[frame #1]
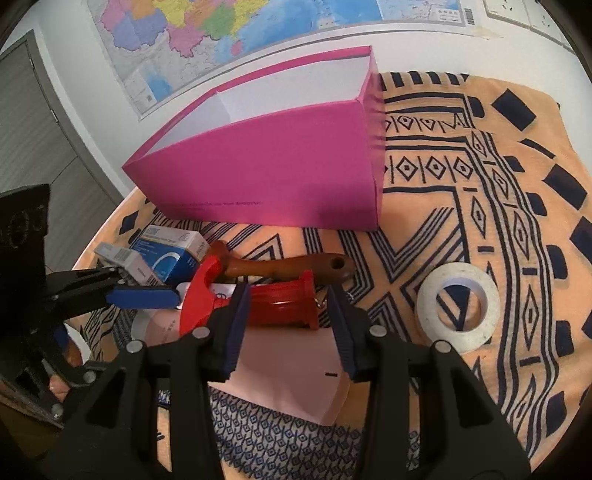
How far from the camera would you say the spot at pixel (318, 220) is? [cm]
It's 18.4 cm away.
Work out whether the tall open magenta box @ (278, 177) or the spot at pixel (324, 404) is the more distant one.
The tall open magenta box @ (278, 177) is further.
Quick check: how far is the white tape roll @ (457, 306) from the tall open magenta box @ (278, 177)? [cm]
Somewhere around 15.0 cm.
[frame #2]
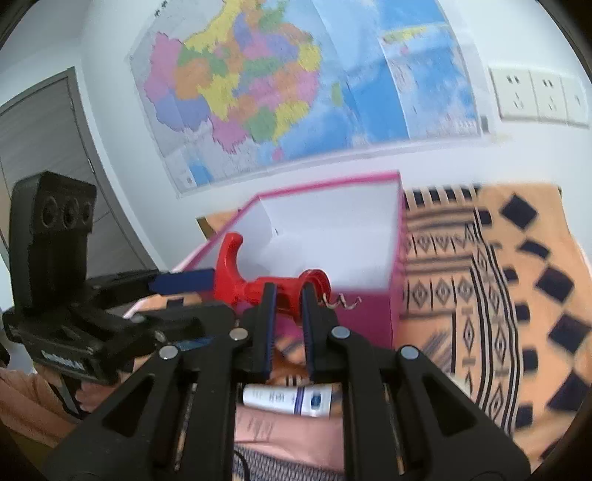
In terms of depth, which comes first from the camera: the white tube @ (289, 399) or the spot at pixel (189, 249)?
Pretty sure it's the white tube @ (289, 399).
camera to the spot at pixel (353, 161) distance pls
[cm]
Close to 39.5 cm.
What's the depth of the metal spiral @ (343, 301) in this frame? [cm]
18.1 cm.
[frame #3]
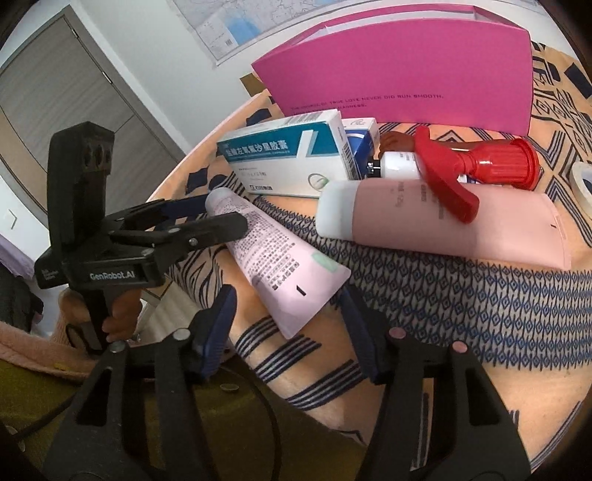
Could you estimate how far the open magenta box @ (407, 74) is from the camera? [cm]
Roughly 14.1 cm.
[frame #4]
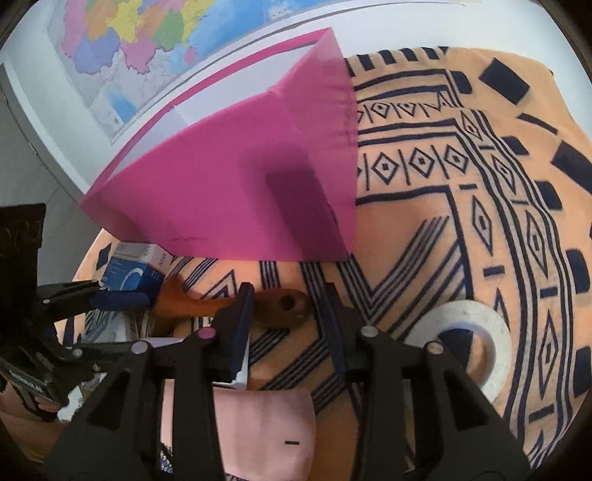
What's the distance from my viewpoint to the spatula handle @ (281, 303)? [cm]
About 11.8 cm from the camera.
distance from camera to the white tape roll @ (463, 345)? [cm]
I'd estimate 7.4 cm.
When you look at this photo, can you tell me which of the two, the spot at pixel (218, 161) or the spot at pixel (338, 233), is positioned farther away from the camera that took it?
Farther: the spot at pixel (338, 233)
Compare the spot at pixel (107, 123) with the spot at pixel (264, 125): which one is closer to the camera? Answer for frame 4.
The spot at pixel (264, 125), I think.
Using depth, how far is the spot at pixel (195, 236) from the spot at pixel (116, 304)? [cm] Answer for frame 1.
Best guess: 9.8 cm.
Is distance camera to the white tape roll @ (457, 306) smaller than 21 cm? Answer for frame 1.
yes
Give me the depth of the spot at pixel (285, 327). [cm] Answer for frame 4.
About 12.0 cm from the camera.
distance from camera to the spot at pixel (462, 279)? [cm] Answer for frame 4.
9.2 cm, roughly.
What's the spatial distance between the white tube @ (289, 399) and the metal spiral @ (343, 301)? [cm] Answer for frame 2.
The distance is about 11.9 cm.
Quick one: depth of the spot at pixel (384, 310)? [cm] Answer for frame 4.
About 10.5 cm from the camera.
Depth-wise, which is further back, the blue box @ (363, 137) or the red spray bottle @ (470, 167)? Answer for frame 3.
It would be the blue box.
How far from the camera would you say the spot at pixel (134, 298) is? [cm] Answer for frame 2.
The depth is 14.4 cm.
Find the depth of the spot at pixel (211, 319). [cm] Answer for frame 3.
Looks like 8.4 cm.
